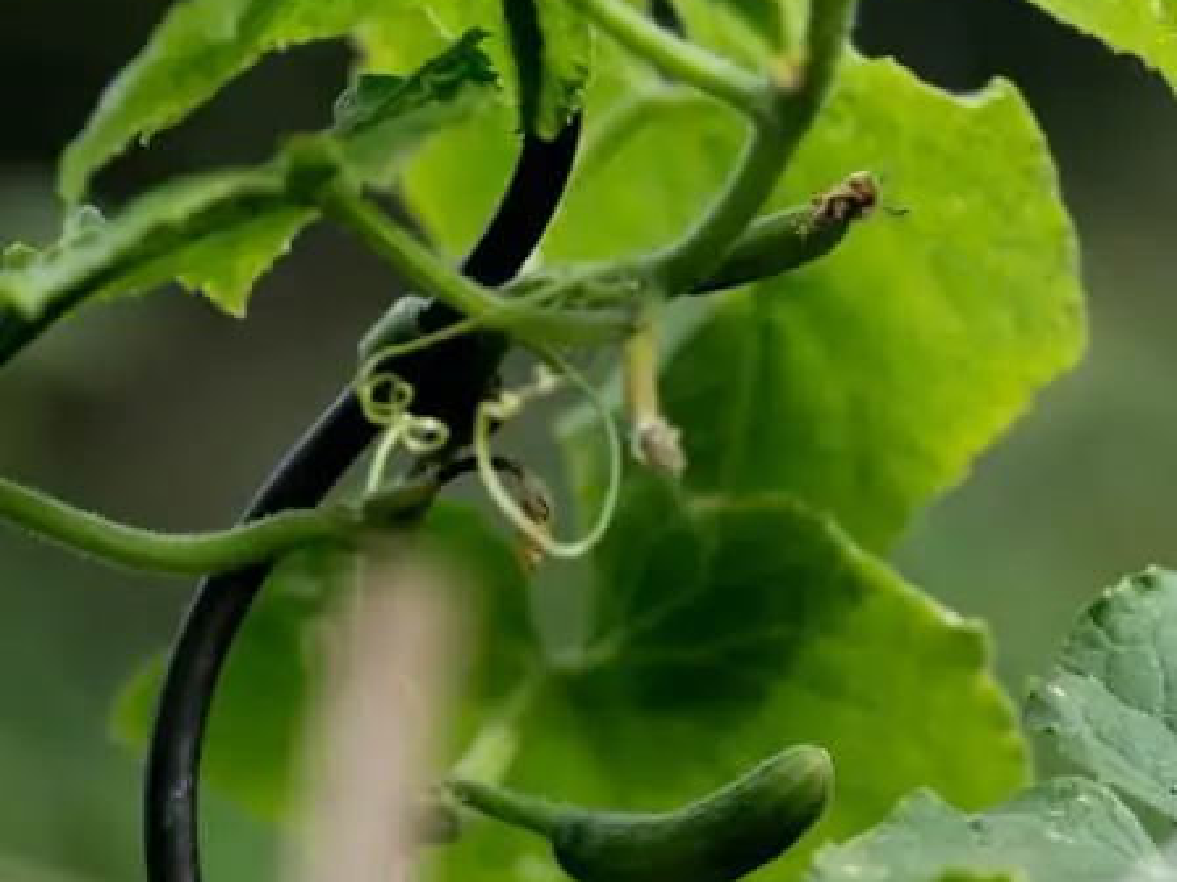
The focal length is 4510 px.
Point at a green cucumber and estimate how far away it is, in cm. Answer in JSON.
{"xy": [671, 833], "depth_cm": 51.6}
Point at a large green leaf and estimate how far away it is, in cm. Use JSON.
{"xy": [660, 741], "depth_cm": 66.4}
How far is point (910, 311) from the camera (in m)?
0.67
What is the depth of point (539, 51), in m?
0.53
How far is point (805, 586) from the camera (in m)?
0.65
